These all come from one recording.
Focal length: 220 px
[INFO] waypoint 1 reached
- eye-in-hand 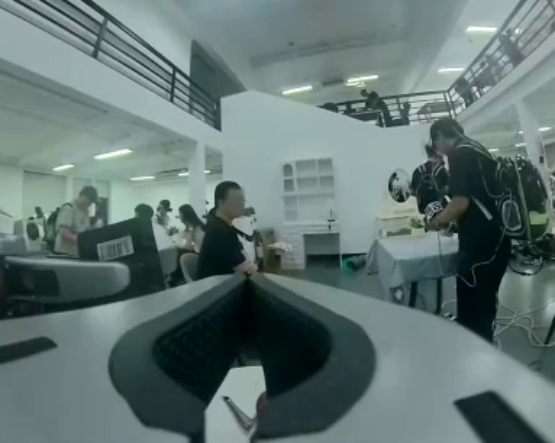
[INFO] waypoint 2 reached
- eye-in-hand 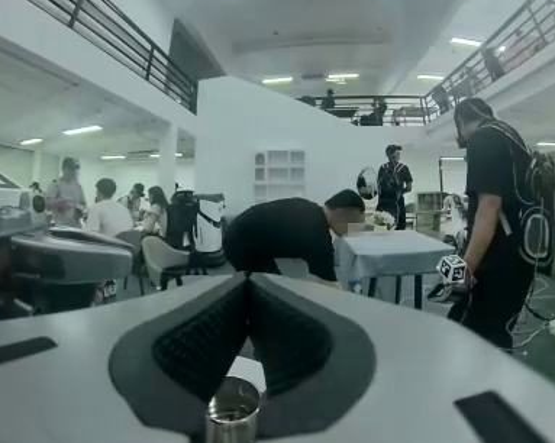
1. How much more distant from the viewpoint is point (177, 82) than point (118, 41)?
That's about 5.9 ft.
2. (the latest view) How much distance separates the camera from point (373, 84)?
25.4 ft, roughly.
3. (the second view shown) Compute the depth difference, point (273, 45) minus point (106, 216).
It's 11.8 ft farther away.
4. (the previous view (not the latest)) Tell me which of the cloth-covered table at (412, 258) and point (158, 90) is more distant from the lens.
Point (158, 90), by depth.
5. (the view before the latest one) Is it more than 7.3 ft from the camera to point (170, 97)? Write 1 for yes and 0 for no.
1
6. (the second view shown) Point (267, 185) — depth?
Point (267, 185) sits about 14.1 ft away.
